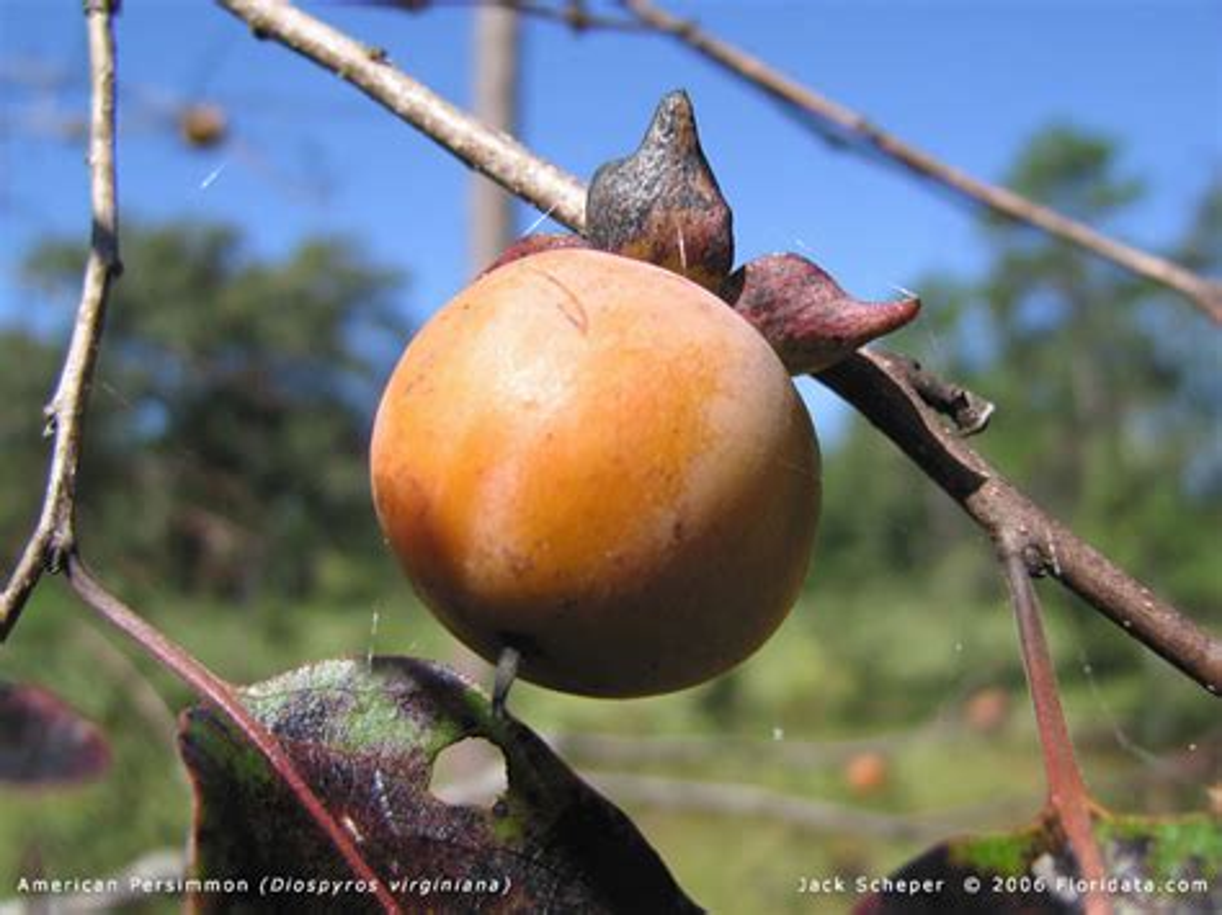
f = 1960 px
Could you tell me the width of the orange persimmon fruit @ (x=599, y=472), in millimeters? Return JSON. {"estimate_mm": 38}
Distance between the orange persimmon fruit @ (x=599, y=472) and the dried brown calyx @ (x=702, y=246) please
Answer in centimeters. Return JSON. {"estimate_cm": 2.8}
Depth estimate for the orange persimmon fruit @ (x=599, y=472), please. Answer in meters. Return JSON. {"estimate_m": 0.161}
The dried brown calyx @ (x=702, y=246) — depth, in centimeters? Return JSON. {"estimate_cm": 17.8}
